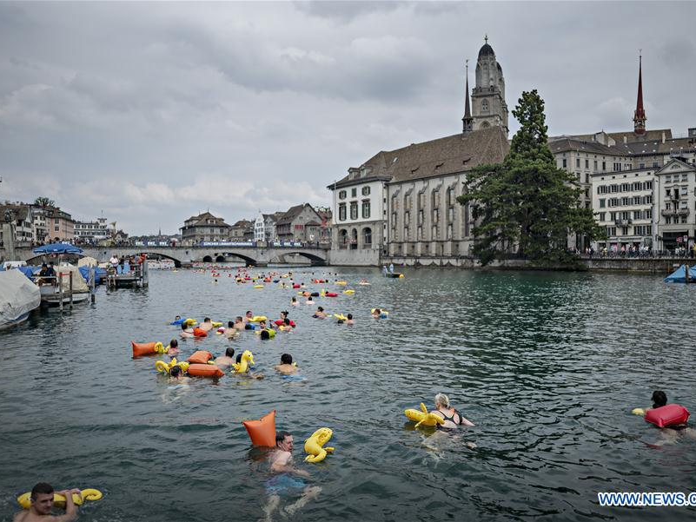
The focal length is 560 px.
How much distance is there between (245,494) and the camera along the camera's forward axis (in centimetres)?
890

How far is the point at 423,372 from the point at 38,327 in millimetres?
19899

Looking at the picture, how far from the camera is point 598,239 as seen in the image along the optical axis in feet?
214

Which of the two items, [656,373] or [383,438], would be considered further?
[656,373]

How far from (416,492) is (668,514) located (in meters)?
3.72

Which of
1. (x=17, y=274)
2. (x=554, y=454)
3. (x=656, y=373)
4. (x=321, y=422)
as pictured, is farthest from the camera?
(x=17, y=274)

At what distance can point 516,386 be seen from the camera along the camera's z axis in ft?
49.9

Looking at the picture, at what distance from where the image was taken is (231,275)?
7934 centimetres

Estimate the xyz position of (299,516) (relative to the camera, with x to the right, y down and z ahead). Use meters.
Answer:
(-0.72, 3.77, 8.21)

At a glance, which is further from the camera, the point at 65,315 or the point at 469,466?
the point at 65,315

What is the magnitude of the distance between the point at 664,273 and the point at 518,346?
50322 mm

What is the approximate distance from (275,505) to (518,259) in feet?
234

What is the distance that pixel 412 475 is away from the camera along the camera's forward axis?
31.7 feet

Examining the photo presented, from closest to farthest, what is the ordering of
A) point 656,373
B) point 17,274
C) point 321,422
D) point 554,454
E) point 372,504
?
point 372,504, point 554,454, point 321,422, point 656,373, point 17,274

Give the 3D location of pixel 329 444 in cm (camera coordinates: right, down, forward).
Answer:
(-36, 361, 1096)

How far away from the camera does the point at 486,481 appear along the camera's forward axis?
937 cm

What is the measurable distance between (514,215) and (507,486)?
65.3 meters

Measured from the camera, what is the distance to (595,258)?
68.8 metres

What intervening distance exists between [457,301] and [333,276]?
1530 inches

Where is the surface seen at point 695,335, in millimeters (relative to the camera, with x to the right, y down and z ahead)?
(14401, 3099, 23152)

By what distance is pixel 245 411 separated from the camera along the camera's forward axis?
43.1ft

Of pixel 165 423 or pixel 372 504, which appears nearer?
pixel 372 504

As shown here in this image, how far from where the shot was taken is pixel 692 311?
31.0m
